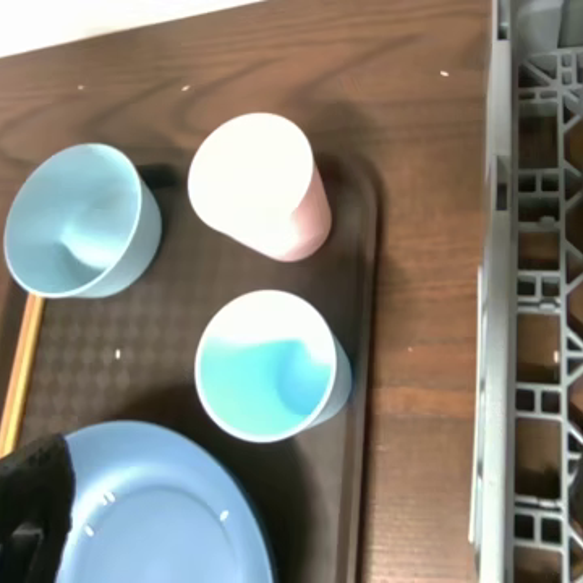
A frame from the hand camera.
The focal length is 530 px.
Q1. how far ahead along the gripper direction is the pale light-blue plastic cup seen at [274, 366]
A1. ~215 mm

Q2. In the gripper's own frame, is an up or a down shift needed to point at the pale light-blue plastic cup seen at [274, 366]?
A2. down

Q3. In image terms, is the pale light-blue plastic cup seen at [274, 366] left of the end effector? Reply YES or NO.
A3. YES

